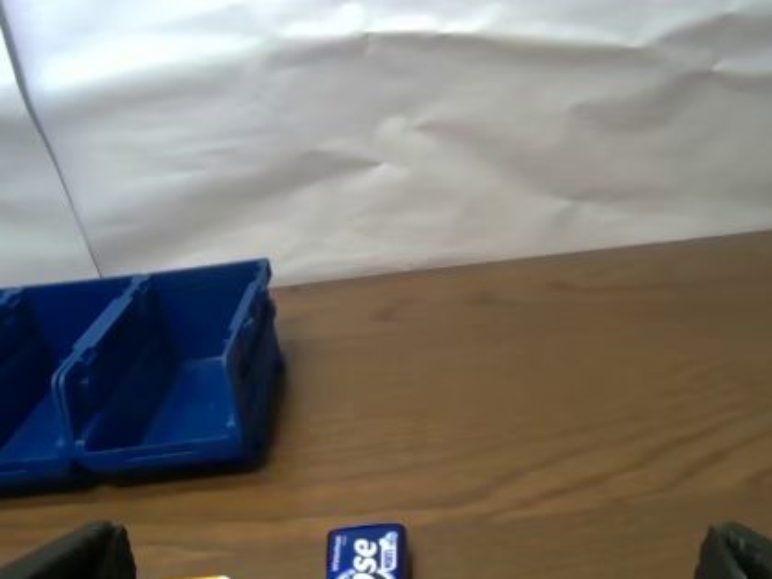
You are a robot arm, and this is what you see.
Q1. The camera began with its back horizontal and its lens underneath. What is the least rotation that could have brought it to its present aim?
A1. about 65°

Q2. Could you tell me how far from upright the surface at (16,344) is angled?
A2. about 2°

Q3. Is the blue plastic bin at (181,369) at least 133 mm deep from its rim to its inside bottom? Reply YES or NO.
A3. NO

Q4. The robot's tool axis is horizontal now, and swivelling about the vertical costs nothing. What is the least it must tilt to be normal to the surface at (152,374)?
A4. about 4°

